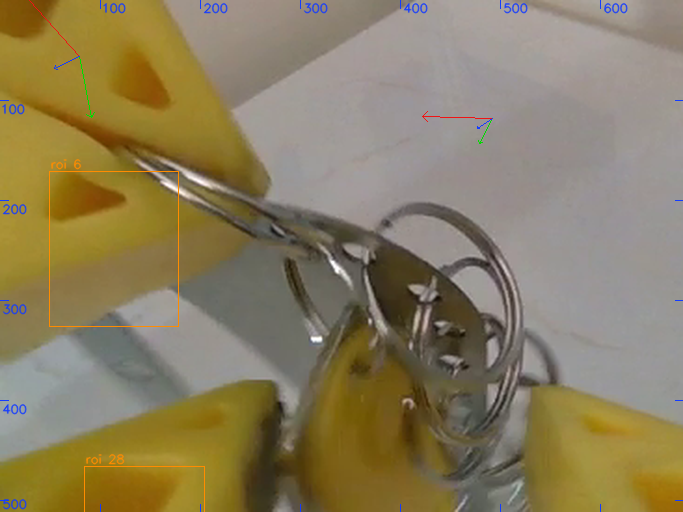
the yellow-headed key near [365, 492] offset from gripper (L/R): 0.005 metres to the left
